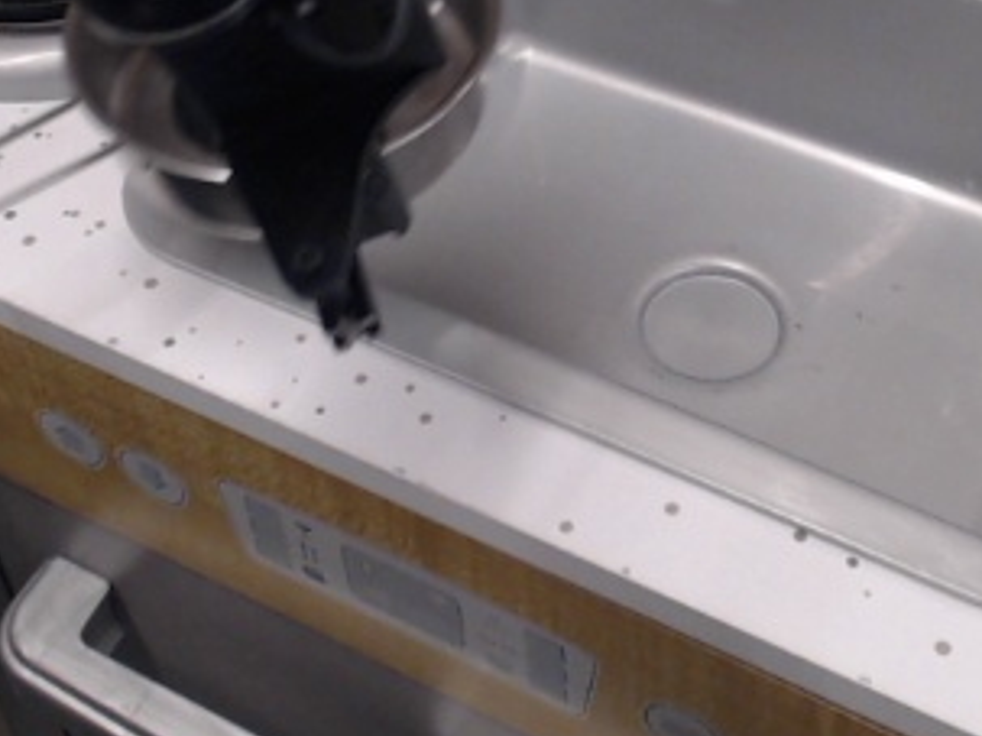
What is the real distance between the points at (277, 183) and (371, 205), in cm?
3.5
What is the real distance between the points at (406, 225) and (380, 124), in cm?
2.4
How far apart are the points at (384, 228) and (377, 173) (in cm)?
3.9
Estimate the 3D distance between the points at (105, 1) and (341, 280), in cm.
7.0
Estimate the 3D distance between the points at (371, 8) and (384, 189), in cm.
5.5
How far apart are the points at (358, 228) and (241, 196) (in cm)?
4.5
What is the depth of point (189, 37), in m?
0.34
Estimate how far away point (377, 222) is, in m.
0.43
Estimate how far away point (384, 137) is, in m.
0.44
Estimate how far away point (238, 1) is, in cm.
33.6
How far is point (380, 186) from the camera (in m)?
0.40
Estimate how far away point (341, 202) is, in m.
0.37
